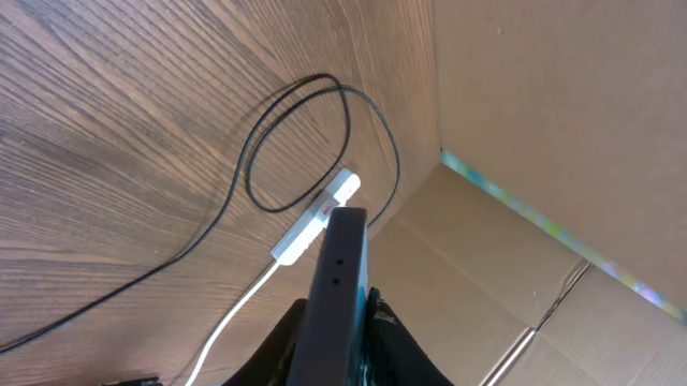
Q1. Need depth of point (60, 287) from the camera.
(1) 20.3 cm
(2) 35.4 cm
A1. 2

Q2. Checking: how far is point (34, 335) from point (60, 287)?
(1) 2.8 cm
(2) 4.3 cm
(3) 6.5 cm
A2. 3

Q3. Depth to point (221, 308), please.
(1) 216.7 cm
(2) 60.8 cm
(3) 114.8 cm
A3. 2

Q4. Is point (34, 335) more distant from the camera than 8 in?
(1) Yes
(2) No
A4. 1

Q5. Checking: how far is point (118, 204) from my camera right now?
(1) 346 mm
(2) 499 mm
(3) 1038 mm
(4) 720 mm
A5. 1

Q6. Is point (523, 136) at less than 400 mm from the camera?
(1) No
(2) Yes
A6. 1

